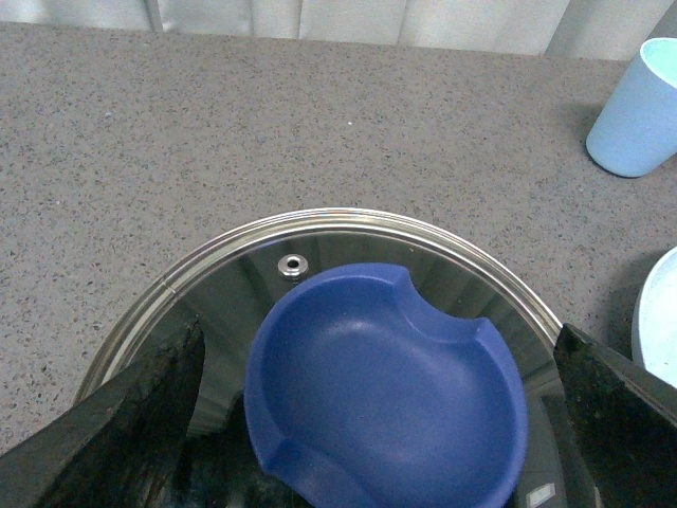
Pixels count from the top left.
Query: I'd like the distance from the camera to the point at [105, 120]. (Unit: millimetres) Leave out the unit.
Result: 309
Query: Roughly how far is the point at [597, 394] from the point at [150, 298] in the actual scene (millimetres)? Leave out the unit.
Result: 130
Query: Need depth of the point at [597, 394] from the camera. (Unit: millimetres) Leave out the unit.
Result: 86
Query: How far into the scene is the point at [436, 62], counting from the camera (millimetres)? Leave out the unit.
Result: 410
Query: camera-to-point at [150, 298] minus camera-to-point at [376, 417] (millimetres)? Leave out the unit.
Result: 53
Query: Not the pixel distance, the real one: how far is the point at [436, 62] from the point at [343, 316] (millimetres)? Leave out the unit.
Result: 387
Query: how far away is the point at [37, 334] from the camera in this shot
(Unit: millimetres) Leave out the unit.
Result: 214
